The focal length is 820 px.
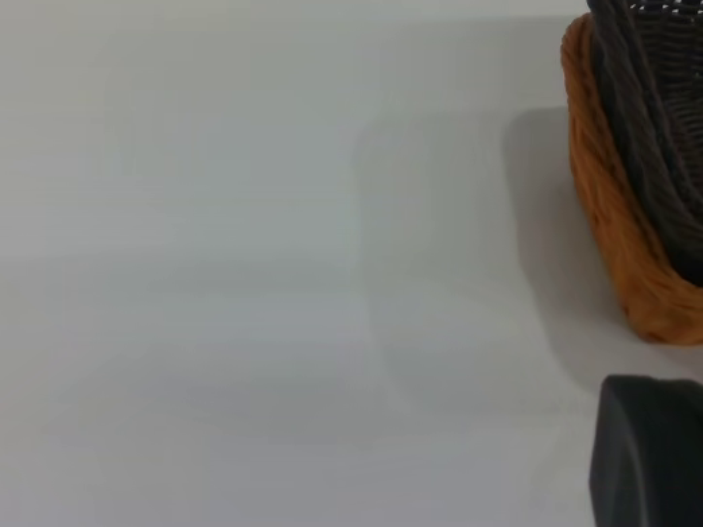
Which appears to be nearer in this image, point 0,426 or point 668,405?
point 668,405

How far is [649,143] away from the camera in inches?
14.70

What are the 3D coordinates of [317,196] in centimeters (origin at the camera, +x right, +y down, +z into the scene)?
(-2.3, -4.4, 54.0)

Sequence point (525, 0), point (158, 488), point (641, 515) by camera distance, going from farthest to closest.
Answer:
point (525, 0)
point (158, 488)
point (641, 515)

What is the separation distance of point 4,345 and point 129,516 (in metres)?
0.126

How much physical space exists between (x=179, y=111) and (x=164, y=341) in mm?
178

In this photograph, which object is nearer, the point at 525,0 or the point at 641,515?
the point at 641,515

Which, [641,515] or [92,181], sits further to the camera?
[92,181]

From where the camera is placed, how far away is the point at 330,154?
559 millimetres

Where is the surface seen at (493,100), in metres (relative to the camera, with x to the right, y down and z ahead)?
(0.102, -0.118, 0.594)

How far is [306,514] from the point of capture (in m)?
0.431

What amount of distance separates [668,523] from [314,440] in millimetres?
383

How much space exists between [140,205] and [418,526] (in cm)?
26.1

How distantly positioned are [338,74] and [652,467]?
53.0 centimetres

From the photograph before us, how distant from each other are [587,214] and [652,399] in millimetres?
421

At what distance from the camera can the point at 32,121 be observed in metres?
0.558

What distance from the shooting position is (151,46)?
1.977 ft

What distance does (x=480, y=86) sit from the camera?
0.600m

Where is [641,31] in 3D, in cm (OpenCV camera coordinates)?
(18.1, -14.5, 52.0)

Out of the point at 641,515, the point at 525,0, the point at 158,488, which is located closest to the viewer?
the point at 641,515

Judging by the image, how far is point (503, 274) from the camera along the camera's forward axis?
1.694ft

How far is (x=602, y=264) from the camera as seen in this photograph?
525 mm

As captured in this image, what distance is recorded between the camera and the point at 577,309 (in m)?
0.506
